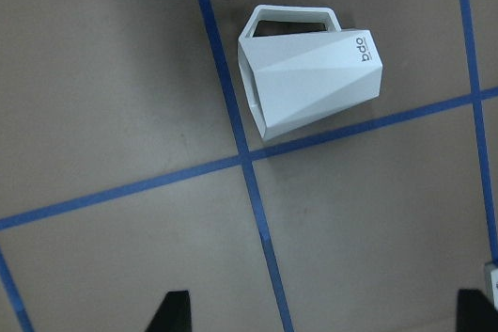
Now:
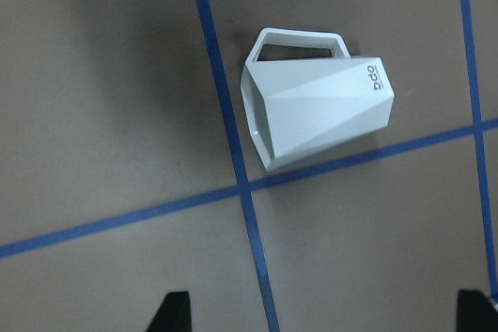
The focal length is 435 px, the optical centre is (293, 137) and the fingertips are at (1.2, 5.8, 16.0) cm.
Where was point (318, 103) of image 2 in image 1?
[307, 75]
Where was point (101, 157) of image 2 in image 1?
[111, 130]
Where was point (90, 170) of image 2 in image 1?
[102, 142]
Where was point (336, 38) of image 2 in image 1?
[329, 12]
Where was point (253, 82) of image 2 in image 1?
[245, 57]
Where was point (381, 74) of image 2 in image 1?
[370, 46]
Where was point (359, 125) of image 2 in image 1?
[350, 95]
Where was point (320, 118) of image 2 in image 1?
[310, 89]
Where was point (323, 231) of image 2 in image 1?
[323, 198]
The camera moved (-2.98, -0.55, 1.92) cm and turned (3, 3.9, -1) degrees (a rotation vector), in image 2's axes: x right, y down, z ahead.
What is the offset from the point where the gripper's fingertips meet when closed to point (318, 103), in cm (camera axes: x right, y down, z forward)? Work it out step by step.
Same point in image 1: (307, 75)
Lens distortion: small
Without the rotation = (307, 75) rotated by (-3, -3.9, 1) degrees = (278, 98)
Disparity in x = 278 − 318 = -40 px
Pixels from centre = 278 − 293 = -15 px
Depth = (focal length × move right − pixels from centre × move ahead) ÷ disparity = (435 × (-2.98) − (-15) × 1.92) ÷ (-40) = (-1296.3 − (-28.8)) ÷ (-40) = -1267.5 ÷ (-40) = 31.7 cm
Right of the camera = (x − centre x) × depth ÷ focal length = (318 − 293) × 31.7 ÷ 435 = 1.8 cm
Down from the camera = (y − centre y) × depth ÷ focal length = (103 − 137) × 31.7 ÷ 435 = -2.5 cm
From the fingertips = (right, down, depth) − fingertips = (1.8, -2.5, 31.7) − (1.2, 5.8, 16.0) = (0.6, -8.3, 15.7) cm
Would closing now pinch that exact spot? no
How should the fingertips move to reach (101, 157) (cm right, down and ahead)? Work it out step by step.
Same point in image 1: (111, 130)
Lens distortion: small
Without the rotation = (111, 130) rotated by (-3, -3.9, 1) degrees = (75, 149)
Disparity in x = 75 − 101 = -26 px
Pixels from centre = 75 − 293 = -218 px
Depth = (focal length × move right − pixels from centre × move ahead) ÷ disparity = (435 × (-2.98) − (-218) × 1.92) ÷ (-26) = (-1296.3 − (-418.56)) ÷ (-26) = -877.74 ÷ (-26) = 33.8 cm
Right of the camera = (x − centre x) × depth ÷ focal length = (101 − 293) × 33.8 ÷ 435 = -14.9 cm
Down from the camera = (y − centre y) × depth ÷ focal length = (157 − 137) × 33.8 ÷ 435 = 1.6 cm
From the fingertips = (right, down, depth) − fingertips = (-14.9, 1.6, 33.8) − (1.2, 5.8, 16.0) = (-16.1, -4.2, 17.8) cm
Would closing now pinch that exact spot? no
